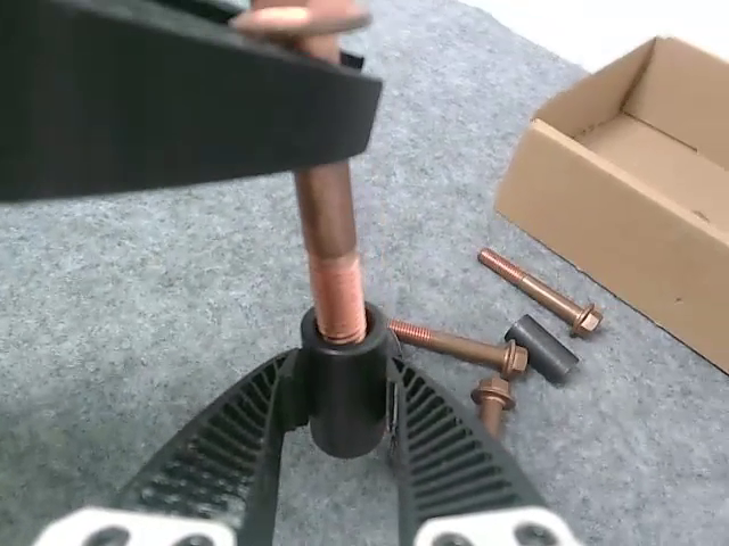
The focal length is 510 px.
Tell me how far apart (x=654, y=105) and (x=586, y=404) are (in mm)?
260

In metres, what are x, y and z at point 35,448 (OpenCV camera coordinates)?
(-0.137, 0.071, 0.208)

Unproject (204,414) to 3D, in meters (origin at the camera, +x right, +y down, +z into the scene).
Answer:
(-0.033, 0.027, 0.098)

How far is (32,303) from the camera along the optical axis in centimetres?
24.6

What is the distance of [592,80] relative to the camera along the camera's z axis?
0.336m

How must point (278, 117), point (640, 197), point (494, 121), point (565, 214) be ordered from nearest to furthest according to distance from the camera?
point (278, 117)
point (640, 197)
point (565, 214)
point (494, 121)

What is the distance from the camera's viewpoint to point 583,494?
0.230m

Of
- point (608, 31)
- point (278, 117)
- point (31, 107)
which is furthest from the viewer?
point (608, 31)

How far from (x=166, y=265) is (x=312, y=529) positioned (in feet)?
0.496

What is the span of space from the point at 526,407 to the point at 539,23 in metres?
0.388

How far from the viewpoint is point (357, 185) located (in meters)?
0.329

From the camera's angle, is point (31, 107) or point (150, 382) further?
point (150, 382)

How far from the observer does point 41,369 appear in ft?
0.746

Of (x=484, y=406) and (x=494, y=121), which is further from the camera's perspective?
(x=494, y=121)

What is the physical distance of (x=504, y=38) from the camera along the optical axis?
476mm

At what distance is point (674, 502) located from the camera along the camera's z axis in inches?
9.14

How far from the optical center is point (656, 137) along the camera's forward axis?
0.401 meters

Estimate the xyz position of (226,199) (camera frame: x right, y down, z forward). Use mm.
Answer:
(-89, -44, 305)

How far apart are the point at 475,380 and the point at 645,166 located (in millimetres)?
232

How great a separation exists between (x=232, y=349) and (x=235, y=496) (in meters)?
0.172

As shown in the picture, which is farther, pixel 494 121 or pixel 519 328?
pixel 494 121

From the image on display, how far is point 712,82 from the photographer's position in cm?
36.3

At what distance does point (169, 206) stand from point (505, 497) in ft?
0.872
